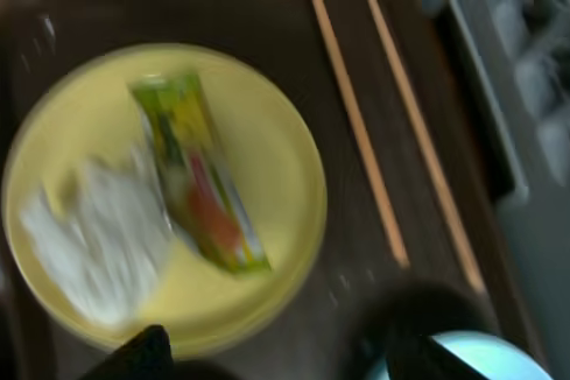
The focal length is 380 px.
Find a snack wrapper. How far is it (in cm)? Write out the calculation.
Pixel: (196, 175)
Opposite edges: (159, 78), (232, 273)
Apparent span = √((232 - 159)² + (273 - 78)²) = 208 px
Physical span ≈ 13.2 cm
Distance = focal length × physical span / apparent span = 380 × 13.2 / 208 = 24.1 cm
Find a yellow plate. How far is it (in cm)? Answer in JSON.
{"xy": [273, 152], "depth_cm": 24.7}
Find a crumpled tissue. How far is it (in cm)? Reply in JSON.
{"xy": [99, 238], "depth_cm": 20.4}
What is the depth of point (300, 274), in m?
0.233
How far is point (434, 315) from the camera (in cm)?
24.2
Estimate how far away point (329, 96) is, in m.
0.263
